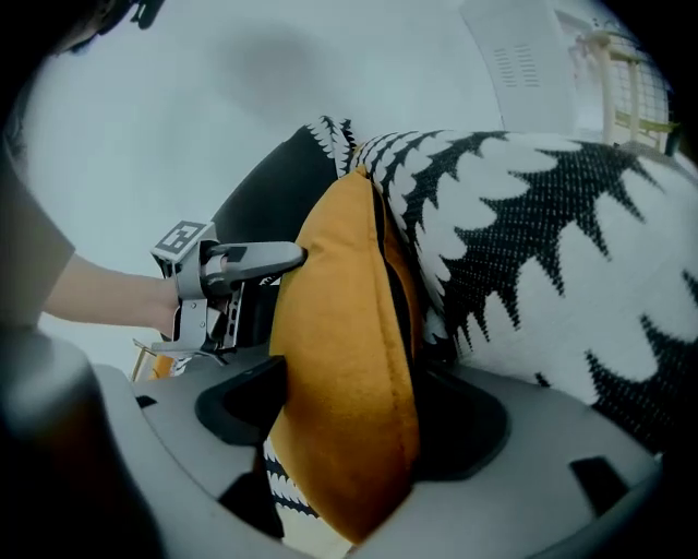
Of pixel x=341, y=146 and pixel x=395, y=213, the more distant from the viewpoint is pixel x=341, y=146.
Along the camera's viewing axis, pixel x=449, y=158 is 7.4 centimetres out.
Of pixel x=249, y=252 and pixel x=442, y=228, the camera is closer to pixel x=442, y=228.
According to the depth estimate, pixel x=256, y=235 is 42.1 centimetres from the camera.
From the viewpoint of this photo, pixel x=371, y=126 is 34.9 centimetres away.
